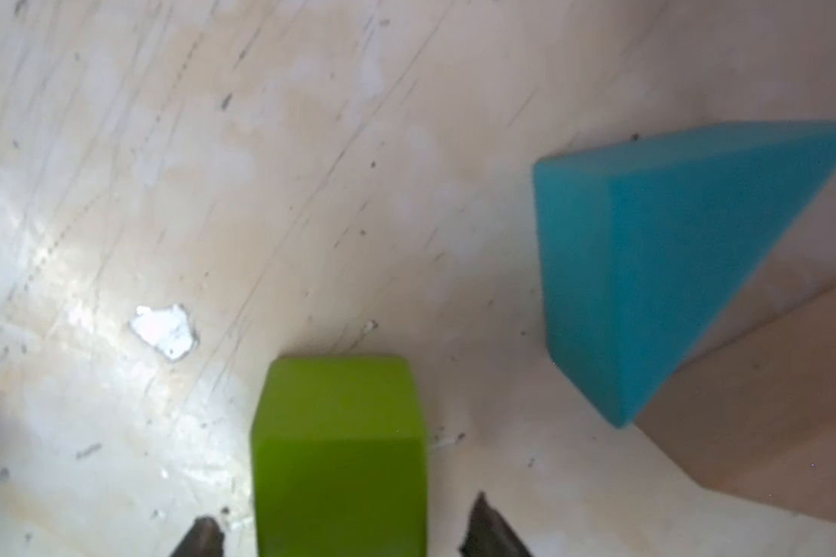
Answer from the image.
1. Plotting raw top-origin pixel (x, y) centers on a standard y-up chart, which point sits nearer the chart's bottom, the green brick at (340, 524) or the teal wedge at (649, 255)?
The teal wedge
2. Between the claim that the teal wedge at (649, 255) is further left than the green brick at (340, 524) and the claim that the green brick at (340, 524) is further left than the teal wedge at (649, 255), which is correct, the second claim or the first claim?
The second claim
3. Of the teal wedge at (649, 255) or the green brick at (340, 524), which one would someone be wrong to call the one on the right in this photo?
The green brick
